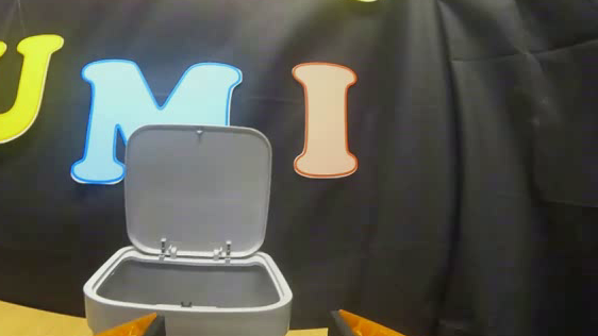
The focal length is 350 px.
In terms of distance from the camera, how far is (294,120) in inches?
30.79

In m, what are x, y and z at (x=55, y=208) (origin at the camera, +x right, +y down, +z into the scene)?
(-0.531, 0.103, 0.604)

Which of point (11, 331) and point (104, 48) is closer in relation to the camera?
point (11, 331)

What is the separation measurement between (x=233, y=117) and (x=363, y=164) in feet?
1.125

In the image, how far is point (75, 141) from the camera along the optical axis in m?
0.625

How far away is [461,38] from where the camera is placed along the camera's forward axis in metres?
0.856

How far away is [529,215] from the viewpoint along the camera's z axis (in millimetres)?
693

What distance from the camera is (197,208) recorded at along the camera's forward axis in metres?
0.444

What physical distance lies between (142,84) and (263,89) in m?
0.277

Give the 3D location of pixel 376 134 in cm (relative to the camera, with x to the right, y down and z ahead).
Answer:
(20.0, -9.7, 85.5)

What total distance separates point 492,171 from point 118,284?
85.7 centimetres

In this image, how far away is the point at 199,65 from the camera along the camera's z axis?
2.338 feet

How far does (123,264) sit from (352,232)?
571mm

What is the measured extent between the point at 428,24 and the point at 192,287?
1.001 metres

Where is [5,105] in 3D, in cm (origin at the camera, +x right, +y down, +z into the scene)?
(-67.8, -17.4, 56.2)

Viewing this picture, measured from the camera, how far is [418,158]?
866 mm

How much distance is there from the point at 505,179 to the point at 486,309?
391 mm

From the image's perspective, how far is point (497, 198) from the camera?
30.25 inches

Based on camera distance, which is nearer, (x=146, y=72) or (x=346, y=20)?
(x=146, y=72)

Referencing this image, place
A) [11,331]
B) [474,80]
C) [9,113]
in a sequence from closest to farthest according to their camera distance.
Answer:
[11,331]
[9,113]
[474,80]

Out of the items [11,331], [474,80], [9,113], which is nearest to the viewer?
[11,331]

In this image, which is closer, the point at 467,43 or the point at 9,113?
the point at 9,113

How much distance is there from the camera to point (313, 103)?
0.796 metres
